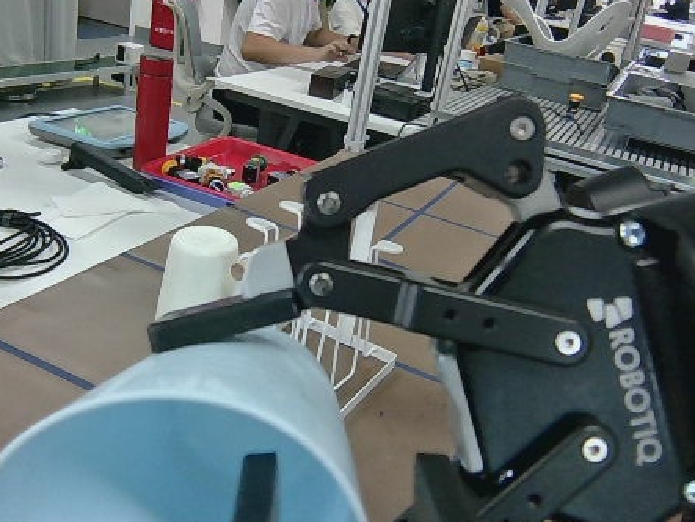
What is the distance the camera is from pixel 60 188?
1.23m

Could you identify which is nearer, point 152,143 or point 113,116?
point 152,143

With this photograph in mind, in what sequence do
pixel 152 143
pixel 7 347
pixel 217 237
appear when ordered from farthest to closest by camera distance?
pixel 152 143
pixel 7 347
pixel 217 237

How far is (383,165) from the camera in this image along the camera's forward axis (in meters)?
0.17

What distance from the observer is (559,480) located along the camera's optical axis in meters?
0.17

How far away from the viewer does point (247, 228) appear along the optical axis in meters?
1.04

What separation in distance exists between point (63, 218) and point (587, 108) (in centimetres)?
175.0

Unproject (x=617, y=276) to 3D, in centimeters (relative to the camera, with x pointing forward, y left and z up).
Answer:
(17.5, -6.3, -0.4)

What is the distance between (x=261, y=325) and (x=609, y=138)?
200.9 cm

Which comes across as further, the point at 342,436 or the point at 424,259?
the point at 424,259

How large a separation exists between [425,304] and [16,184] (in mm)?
1211

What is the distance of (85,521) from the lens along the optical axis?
7.28 inches

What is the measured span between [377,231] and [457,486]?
99.4 centimetres

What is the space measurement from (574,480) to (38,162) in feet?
4.39

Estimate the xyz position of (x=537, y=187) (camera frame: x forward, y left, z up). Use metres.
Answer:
(0.176, -0.045, 0.018)

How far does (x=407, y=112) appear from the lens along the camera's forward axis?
6.914 feet

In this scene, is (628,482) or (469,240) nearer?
(628,482)

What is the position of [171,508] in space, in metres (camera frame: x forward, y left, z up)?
(0.204, 0.049, -0.070)

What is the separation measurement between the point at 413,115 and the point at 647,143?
631mm

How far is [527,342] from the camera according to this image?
0.558 ft

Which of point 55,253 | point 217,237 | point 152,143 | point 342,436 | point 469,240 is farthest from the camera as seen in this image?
point 152,143

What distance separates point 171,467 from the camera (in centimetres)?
20.4

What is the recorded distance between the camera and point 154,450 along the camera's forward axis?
201mm
